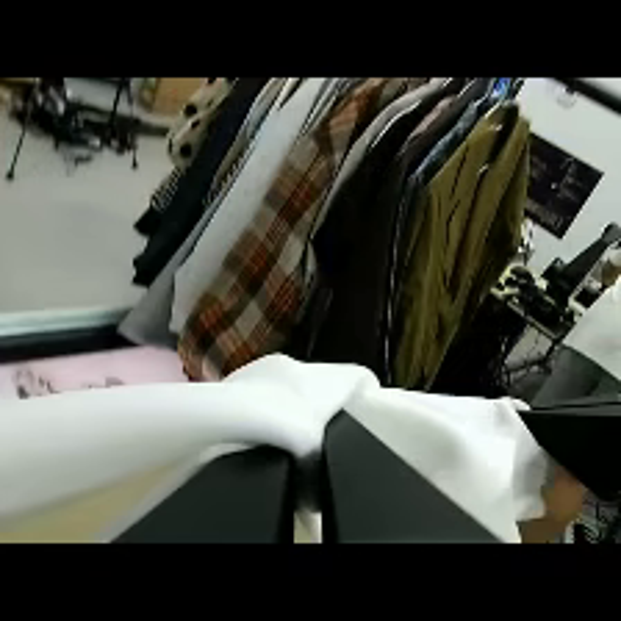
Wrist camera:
I want to know how far the point at (295, 239) is from the camera.
113.2 cm
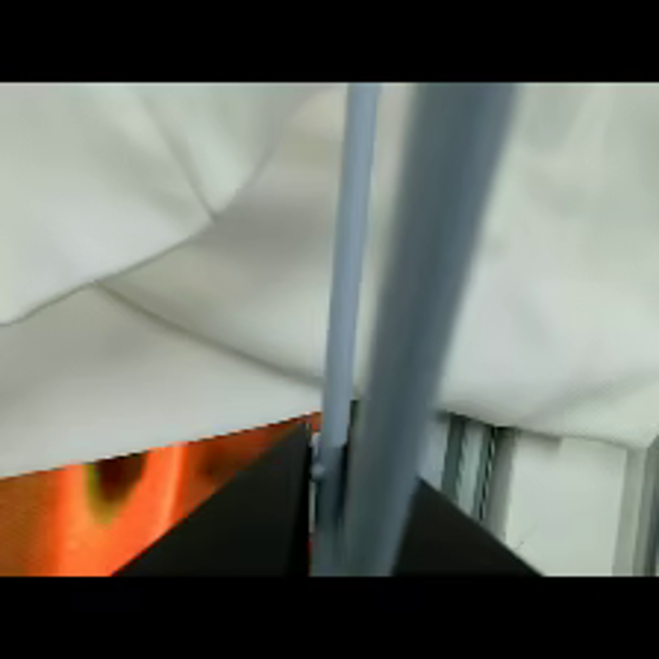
I want to know how far the point at (310, 351) is from the camera.
25.9 cm
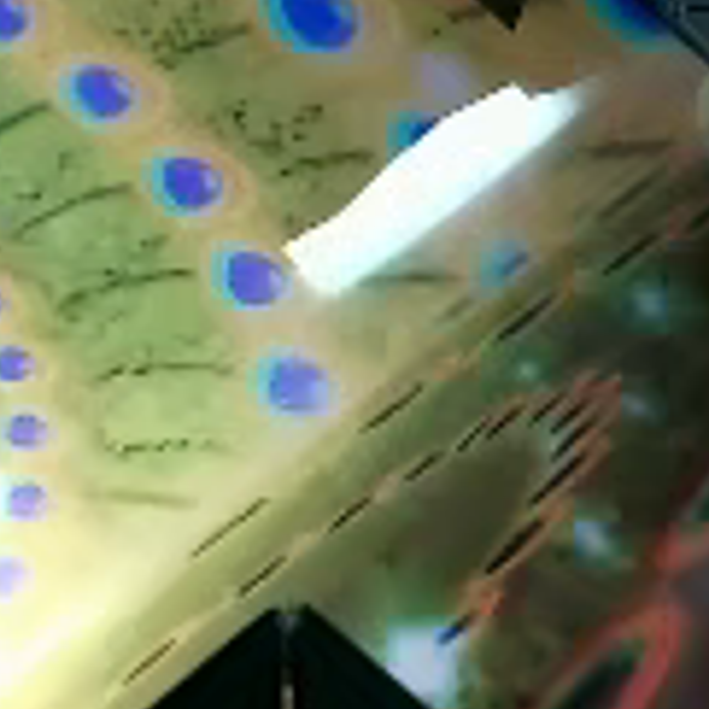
I want to know how far the point at (483, 84) is from the camera.
95.7 cm
